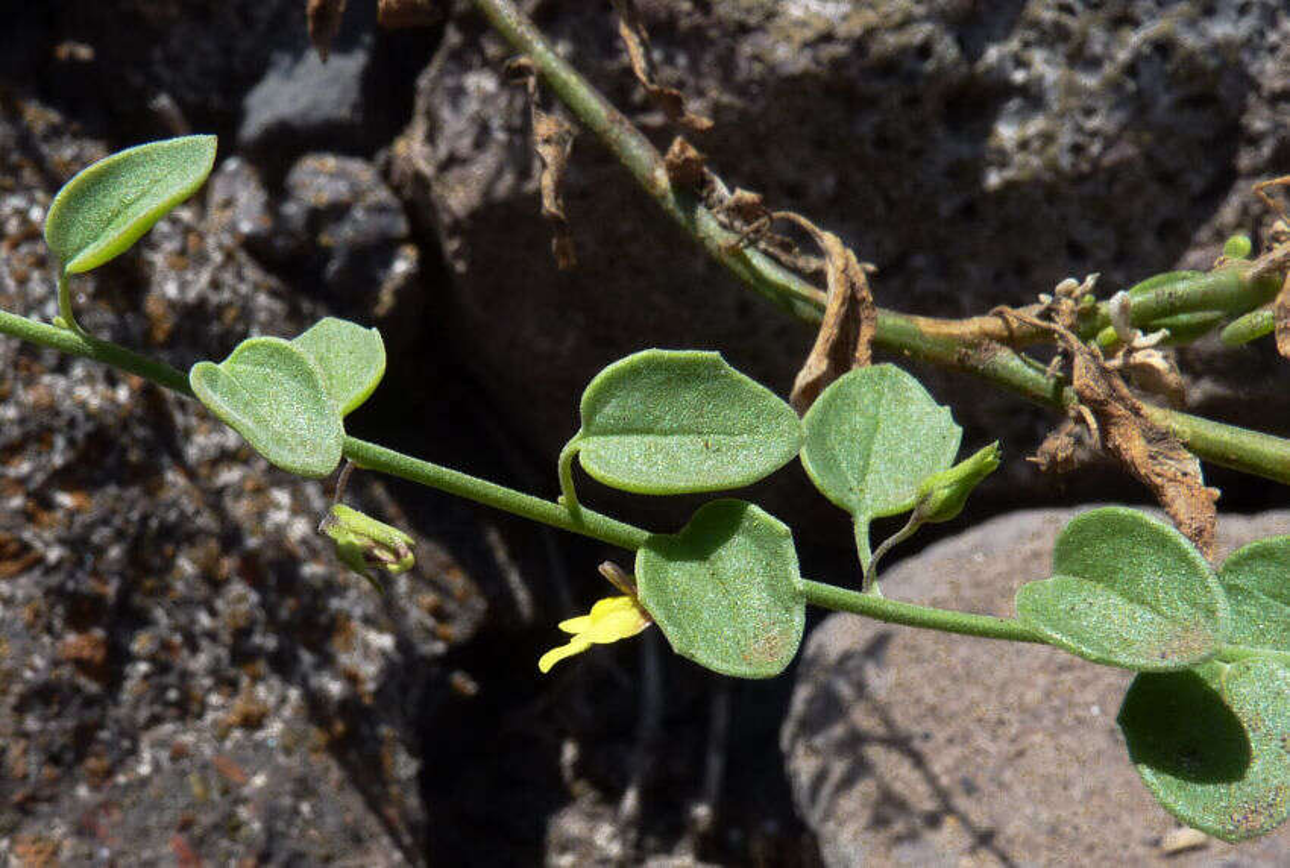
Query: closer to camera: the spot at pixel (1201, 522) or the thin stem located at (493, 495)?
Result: the thin stem located at (493, 495)
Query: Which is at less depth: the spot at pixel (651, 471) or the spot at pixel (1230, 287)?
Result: the spot at pixel (651, 471)
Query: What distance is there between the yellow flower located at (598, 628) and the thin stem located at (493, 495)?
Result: 1.6 centimeters
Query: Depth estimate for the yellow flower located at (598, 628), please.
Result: 14.8 centimeters
